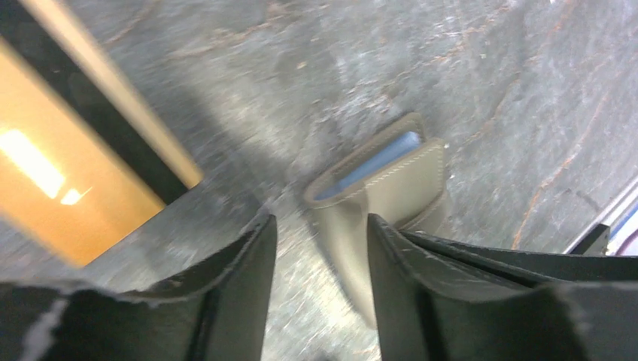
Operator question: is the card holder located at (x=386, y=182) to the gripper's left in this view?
no

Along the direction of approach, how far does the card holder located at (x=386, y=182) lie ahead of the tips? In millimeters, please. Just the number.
18

